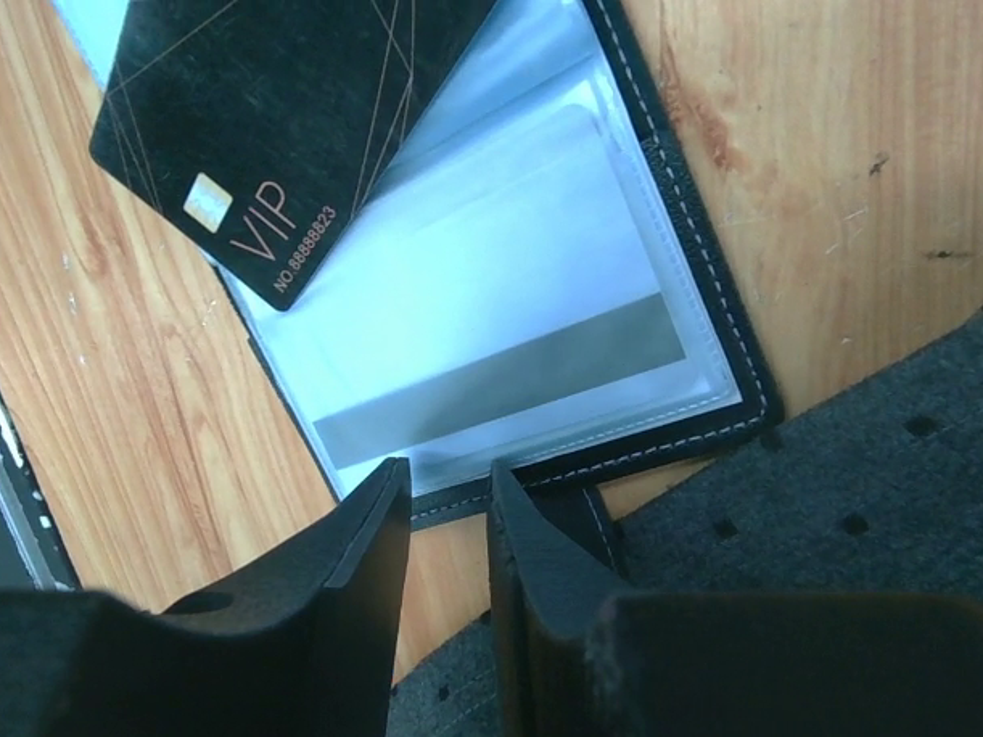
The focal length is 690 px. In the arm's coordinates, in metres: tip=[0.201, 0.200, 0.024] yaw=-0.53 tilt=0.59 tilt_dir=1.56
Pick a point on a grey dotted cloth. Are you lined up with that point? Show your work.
Grey dotted cloth: at (962, 481)
Where the gripper would land: (448, 467)
Offset right in the image ≈ 0.093 m
Offset up in the image ≈ 0.016 m, after correcting for the viewing angle (in raw pixels, the point is below the landing spot)
Image right, in the arm's axes = (cos(yaw), sin(yaw)) = (cos(-0.53), sin(-0.53)) = (0.863, -0.506)
Image up, in the arm's axes = (-sin(yaw), cos(yaw)) = (0.506, 0.863)
Move = offset right * image right + offset up * image up = 0.093 * (0.863, -0.506) + 0.016 * (0.506, 0.863) = (0.088, -0.033) m
New position = tip + move = (0.201, 0.200) + (0.088, -0.033) = (0.289, 0.167) m
Distance to move = sqrt(0.088^2 + (-0.033)^2) = 0.094 m
Lined up (within 0.02 m)? 0.094 >= 0.02, so no
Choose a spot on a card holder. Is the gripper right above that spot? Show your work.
Card holder: at (514, 329)
Where the gripper would land: (448, 467)
Offset right in the image ≈ 0.014 m
Offset up in the image ≈ 0.033 m
Image right, in the arm's axes = (cos(yaw), sin(yaw)) = (cos(-0.53), sin(-0.53)) = (0.863, -0.506)
Image up, in the arm's axes = (-sin(yaw), cos(yaw)) = (0.506, 0.863)
Move = offset right * image right + offset up * image up = 0.014 * (0.863, -0.506) + 0.033 * (0.506, 0.863) = (0.029, 0.021) m
New position = tip + move = (0.201, 0.200) + (0.029, 0.021) = (0.230, 0.221) m
Distance to move = sqrt(0.029^2 + 0.021^2) = 0.036 m
Lined up (within 0.02 m)? 0.036 >= 0.02, so no
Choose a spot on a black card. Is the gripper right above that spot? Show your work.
Black card: at (271, 92)
Where the gripper would land: (448, 467)
Offset right in the image ≈ -0.030 m
Offset up in the image ≈ 0.075 m
Image right, in the arm's axes = (cos(yaw), sin(yaw)) = (cos(-0.53), sin(-0.53)) = (0.863, -0.506)
Image up, in the arm's axes = (-sin(yaw), cos(yaw)) = (0.506, 0.863)
Move = offset right * image right + offset up * image up = -0.030 * (0.863, -0.506) + 0.075 * (0.506, 0.863) = (0.012, 0.080) m
New position = tip + move = (0.201, 0.200) + (0.012, 0.080) = (0.213, 0.280) m
Distance to move = sqrt(0.012^2 + 0.080^2) = 0.081 m
Lined up (within 0.02 m)? 0.081 >= 0.02, so no
